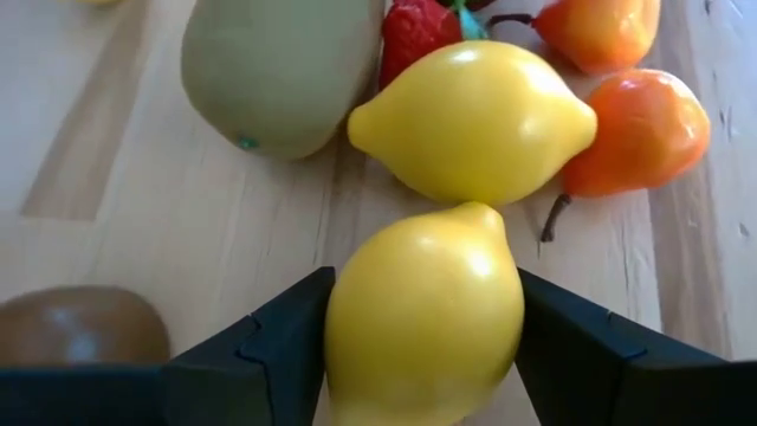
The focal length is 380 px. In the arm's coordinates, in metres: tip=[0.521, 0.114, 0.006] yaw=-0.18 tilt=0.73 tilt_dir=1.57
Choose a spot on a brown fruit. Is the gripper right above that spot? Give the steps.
Brown fruit: pixel (77, 326)
Where the gripper would land: (422, 277)
Offset right in the picture ≈ -0.088 m
Offset up in the picture ≈ -0.015 m
Picture right, in the arm's axes = (cos(yaw), sin(yaw)) = (cos(-0.18), sin(-0.18)) = (0.984, -0.179)
Picture up, in the arm's axes = (-sin(yaw), cos(yaw)) = (0.179, 0.984)
Move = offset right · picture right + offset up · picture up = -0.088 · (0.984, -0.179) + (-0.015) · (0.179, 0.984) = (-0.089, 0.001) m
Goal = tip + move = (0.521, 0.114) + (-0.089, 0.001) = (0.432, 0.115) m
Distance to move = √((-0.089)² + 0.001²) = 0.089 m
Lined up (within 0.02 m)? 0.089 ≥ 0.02, so no
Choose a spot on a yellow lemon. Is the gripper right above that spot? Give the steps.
Yellow lemon: pixel (424, 310)
Where the gripper would land: (422, 277)
Offset right in the picture ≈ 0.003 m
Offset up in the picture ≈ -0.014 m
Picture right, in the arm's axes = (cos(yaw), sin(yaw)) = (cos(-0.18), sin(-0.18)) = (0.984, -0.179)
Picture up, in the arm's axes = (-sin(yaw), cos(yaw)) = (0.179, 0.984)
Move = offset right · picture right + offset up · picture up = 0.003 · (0.984, -0.179) + (-0.014) · (0.179, 0.984) = (0.000, -0.014) m
Goal = tip + move = (0.521, 0.114) + (0.000, -0.014) = (0.521, 0.100) m
Distance to move = √(0.000² + (-0.014)²) = 0.014 m
Lined up (within 0.02 m)? 0.014 < 0.02, so yes
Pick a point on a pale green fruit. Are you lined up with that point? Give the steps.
Pale green fruit: pixel (279, 71)
Where the gripper would land: (422, 277)
Offset right in the picture ≈ -0.033 m
Offset up in the picture ≈ 0.046 m
Picture right, in the arm's axes = (cos(yaw), sin(yaw)) = (cos(-0.18), sin(-0.18)) = (0.984, -0.179)
Picture up, in the arm's axes = (-sin(yaw), cos(yaw)) = (0.179, 0.984)
Move = offset right · picture right + offset up · picture up = -0.033 · (0.984, -0.179) + 0.046 · (0.179, 0.984) = (-0.024, 0.051) m
Goal = tip + move = (0.521, 0.114) + (-0.024, 0.051) = (0.497, 0.165) m
Distance to move = √((-0.024)² + 0.051²) = 0.056 m
Lined up (within 0.02 m)? 0.056 ≥ 0.02, so no
